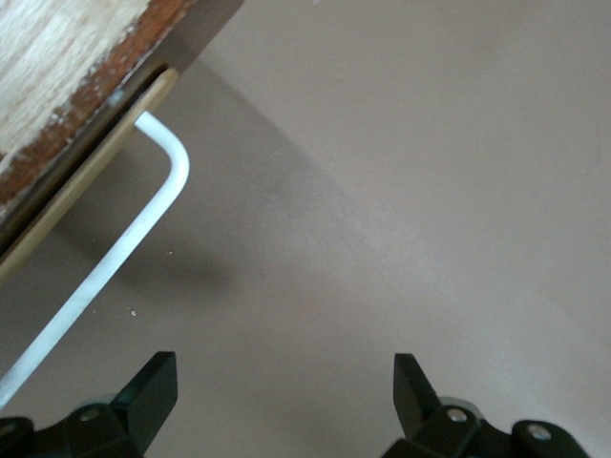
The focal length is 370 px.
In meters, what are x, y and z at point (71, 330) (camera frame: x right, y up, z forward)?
(-0.180, -0.074, 0.279)

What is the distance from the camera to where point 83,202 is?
0.273 m

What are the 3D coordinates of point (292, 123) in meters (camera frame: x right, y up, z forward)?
(-0.013, 0.092, 0.311)

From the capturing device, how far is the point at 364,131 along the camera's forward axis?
32.9 cm

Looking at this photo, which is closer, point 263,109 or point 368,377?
point 263,109

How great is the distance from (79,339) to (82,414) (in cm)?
21.2

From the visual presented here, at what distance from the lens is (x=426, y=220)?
1.168 ft

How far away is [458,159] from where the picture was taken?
36.0 centimetres

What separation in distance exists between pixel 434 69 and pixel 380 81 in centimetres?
5.8

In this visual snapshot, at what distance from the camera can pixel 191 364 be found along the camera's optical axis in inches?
12.06

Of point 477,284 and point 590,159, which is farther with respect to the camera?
point 590,159

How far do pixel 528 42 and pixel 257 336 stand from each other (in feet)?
1.280

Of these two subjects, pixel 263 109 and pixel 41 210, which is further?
pixel 263 109

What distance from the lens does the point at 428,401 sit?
0.379 feet

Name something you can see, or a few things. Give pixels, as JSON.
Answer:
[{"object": "handle", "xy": [115, 259]}]

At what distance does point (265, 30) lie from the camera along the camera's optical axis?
29.7 cm

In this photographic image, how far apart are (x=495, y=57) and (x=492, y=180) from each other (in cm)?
12.0

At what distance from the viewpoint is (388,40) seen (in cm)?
32.7
